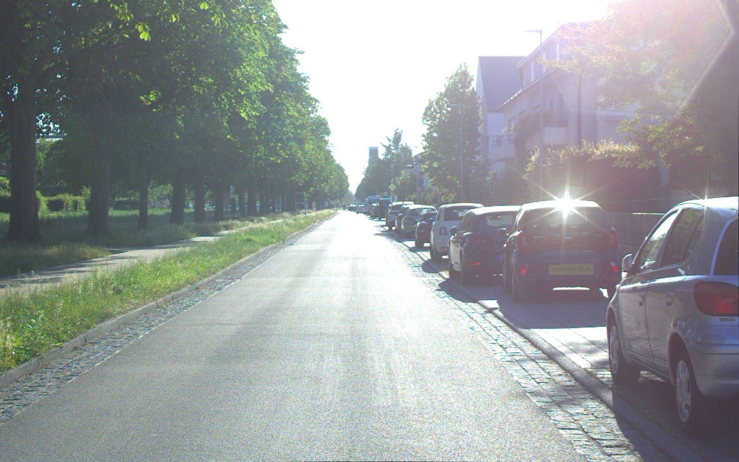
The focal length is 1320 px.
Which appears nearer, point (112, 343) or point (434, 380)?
point (434, 380)

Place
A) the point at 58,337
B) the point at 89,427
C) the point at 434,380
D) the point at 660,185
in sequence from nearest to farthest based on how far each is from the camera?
1. the point at 89,427
2. the point at 434,380
3. the point at 58,337
4. the point at 660,185

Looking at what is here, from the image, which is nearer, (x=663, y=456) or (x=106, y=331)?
(x=663, y=456)

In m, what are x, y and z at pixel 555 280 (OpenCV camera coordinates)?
(2.72, 0.78, 19.04)

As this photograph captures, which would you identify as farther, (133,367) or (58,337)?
(58,337)

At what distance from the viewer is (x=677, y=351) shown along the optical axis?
8.68 metres

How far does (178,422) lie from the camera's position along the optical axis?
29.7ft

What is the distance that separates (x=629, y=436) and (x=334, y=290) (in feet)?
44.0

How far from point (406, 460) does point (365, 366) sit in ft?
13.8

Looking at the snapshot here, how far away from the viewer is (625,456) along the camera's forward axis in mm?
7979

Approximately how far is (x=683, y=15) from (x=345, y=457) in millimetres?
19541

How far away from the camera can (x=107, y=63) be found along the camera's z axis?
3897cm

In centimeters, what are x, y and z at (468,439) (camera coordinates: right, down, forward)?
(65, 135, 842)

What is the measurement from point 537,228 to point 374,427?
1091 centimetres

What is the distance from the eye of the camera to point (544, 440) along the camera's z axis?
331 inches

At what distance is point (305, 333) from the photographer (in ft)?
47.9

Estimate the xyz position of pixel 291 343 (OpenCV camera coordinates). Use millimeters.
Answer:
(-788, 1205, 13680)

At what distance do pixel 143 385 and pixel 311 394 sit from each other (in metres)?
1.45

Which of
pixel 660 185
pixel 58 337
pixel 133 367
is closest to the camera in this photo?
pixel 133 367

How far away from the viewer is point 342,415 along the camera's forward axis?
9228mm

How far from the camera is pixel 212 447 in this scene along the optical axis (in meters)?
7.94

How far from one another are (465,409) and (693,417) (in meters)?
1.80

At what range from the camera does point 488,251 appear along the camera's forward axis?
24.1m
